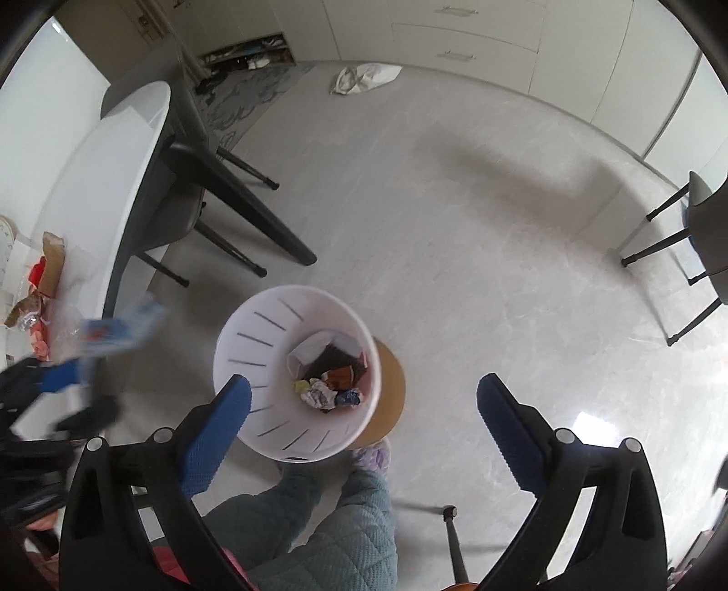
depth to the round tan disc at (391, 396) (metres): 0.60
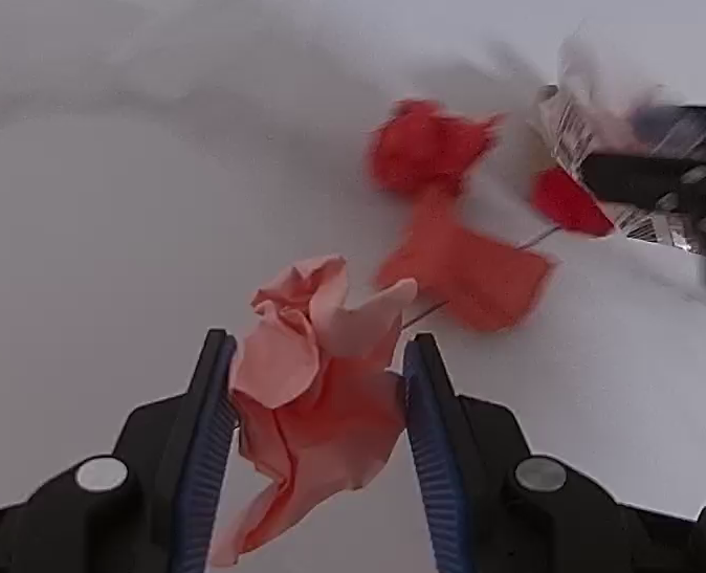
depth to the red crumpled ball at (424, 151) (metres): 0.30
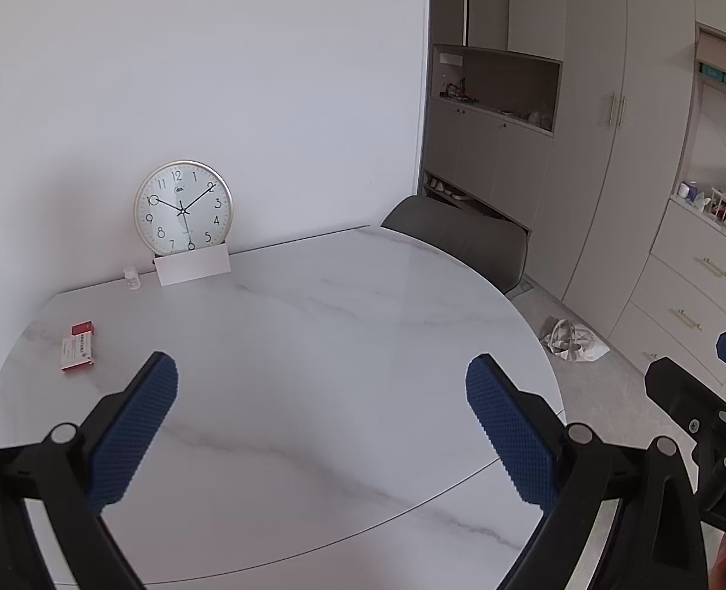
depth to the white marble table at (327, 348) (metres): 0.72
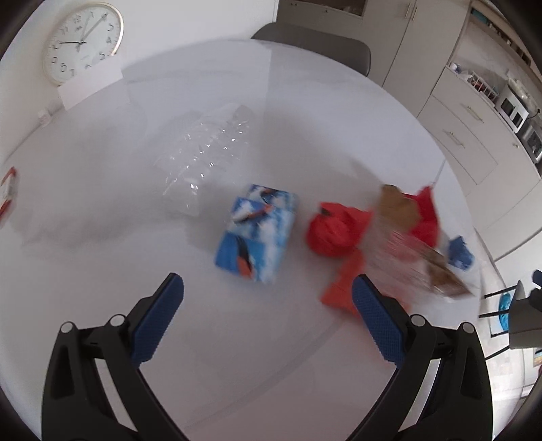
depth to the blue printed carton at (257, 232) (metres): 0.16
